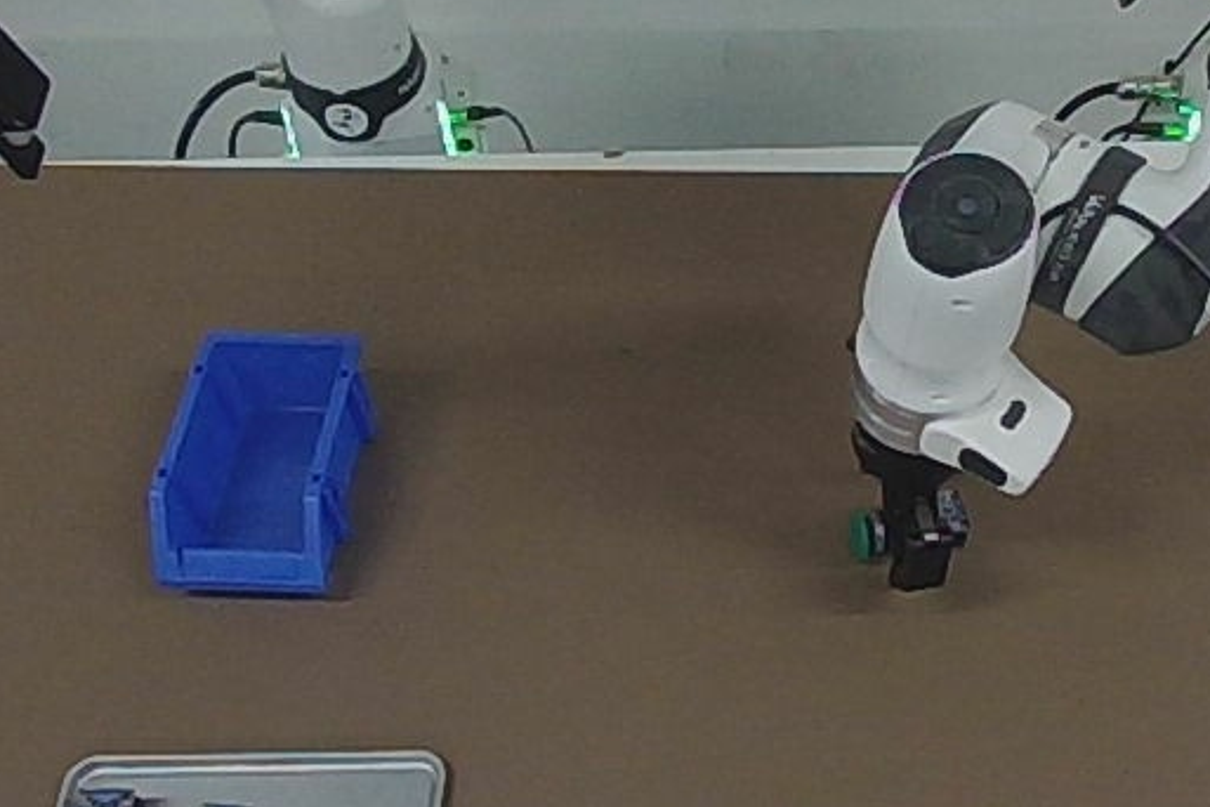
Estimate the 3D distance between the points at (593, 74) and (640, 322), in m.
0.89
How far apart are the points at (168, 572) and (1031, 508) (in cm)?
59.6
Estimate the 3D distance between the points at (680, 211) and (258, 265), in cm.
34.4
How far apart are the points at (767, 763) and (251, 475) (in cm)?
43.6
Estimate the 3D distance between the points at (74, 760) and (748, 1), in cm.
126.4
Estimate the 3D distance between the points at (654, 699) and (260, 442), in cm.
36.4
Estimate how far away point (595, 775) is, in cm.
92.6
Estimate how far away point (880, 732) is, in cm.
94.7
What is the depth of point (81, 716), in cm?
94.4
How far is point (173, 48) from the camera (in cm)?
185.9
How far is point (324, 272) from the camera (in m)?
1.17
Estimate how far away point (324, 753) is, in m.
0.93
